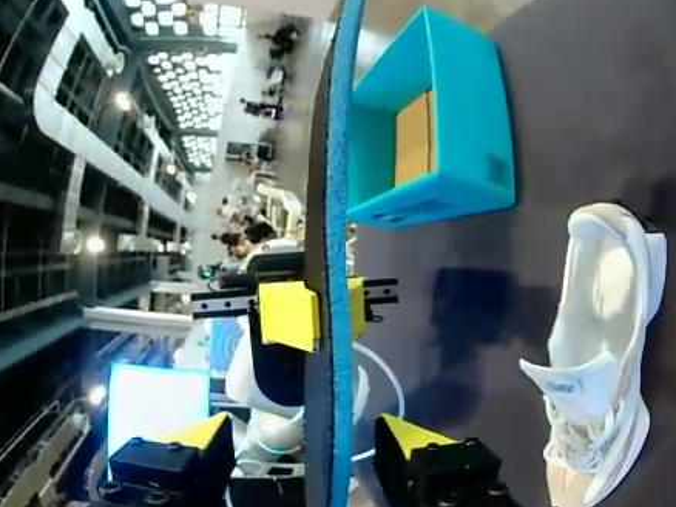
Find the depth of the point at (530, 170). (in meters) Leave out the unit.
0.38
how far away is the point at (73, 198) from the point at (122, 71)
(in meters) Leave out the unit.
3.32
How far away does the point at (539, 326) sit from the point where this was shot? (in meters) Leave out the unit.
0.34
Next: the point at (169, 183) or the point at (79, 432), which is closer to the camera?
point at (79, 432)
